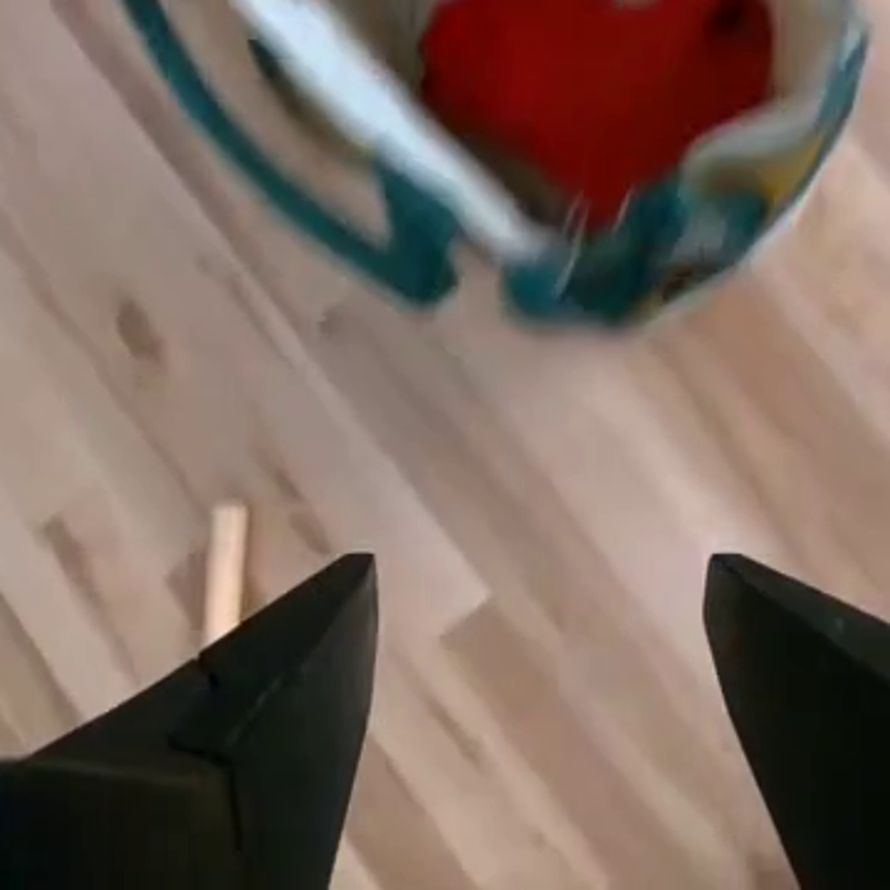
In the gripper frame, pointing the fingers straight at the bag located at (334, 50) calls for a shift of 4.7cm to the left and 7.8cm up.
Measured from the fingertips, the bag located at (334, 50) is 15.5cm away.
